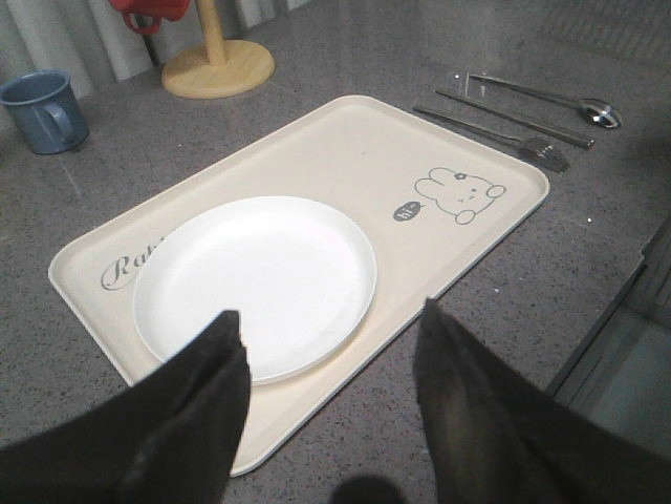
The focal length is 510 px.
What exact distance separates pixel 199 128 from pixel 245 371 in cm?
52.3

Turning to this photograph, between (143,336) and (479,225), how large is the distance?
278 millimetres

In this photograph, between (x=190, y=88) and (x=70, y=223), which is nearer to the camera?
(x=70, y=223)

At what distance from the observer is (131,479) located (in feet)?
0.199

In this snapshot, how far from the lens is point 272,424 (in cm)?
32.3

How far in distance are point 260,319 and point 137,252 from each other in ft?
0.462

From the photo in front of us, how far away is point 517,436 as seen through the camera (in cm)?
7.1

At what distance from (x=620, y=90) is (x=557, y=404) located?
0.599m

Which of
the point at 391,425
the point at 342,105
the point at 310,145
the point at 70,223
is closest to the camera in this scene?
the point at 391,425

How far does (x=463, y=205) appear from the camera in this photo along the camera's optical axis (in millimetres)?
456

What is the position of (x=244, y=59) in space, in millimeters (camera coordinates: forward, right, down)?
(695, -123, -228)

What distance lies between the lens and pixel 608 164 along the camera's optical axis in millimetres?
485

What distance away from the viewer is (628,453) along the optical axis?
67 mm

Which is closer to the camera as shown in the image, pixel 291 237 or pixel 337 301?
pixel 337 301

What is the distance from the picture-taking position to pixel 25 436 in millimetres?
331

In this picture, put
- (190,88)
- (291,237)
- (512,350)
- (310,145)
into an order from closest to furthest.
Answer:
(512,350) → (291,237) → (310,145) → (190,88)

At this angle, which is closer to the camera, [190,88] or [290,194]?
[290,194]

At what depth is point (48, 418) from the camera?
1.114 ft

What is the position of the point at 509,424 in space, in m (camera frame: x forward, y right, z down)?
(0.074, 0.025, 0.028)

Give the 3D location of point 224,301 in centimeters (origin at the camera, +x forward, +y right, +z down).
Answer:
(39.4, -8.5, 5.6)

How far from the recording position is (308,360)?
344mm

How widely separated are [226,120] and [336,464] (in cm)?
41.9

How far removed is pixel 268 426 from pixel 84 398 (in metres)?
0.130
